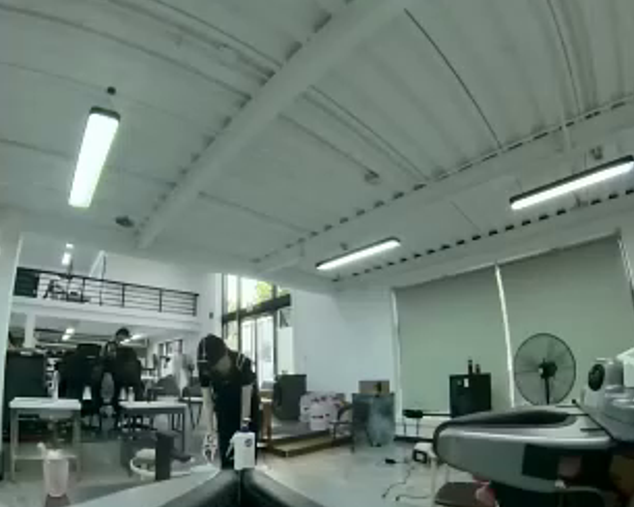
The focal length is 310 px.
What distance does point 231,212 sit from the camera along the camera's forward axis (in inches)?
147.04

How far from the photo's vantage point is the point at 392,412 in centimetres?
510.2

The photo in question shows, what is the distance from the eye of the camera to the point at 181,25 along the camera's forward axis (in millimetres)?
1598

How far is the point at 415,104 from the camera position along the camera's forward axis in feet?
8.049

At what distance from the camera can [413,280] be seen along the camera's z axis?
573.0cm

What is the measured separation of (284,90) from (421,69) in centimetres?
96.2

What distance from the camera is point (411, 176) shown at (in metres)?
3.395

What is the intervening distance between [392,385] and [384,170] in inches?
153.98

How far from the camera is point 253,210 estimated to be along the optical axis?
3.748 metres

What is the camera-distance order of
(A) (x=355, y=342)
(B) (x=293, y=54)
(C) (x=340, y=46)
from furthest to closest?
1. (A) (x=355, y=342)
2. (B) (x=293, y=54)
3. (C) (x=340, y=46)

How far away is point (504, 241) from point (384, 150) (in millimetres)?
3028

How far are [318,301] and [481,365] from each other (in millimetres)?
3355

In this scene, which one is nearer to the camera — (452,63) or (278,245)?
(452,63)

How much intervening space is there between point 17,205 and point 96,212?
98.2cm

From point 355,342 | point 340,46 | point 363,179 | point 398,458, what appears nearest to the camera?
point 340,46

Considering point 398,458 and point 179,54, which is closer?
point 179,54

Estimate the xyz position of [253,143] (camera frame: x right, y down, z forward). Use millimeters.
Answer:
(-515, -965, 2698)

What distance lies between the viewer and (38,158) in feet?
7.182

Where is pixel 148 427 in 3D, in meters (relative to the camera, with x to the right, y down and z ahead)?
(-2.273, 2.388, 3.472)

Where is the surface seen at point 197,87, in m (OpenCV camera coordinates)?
(-0.774, -1.201, 2.052)

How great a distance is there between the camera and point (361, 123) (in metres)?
2.618

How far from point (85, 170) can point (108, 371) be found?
8.802 feet

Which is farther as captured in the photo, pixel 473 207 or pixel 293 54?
pixel 473 207
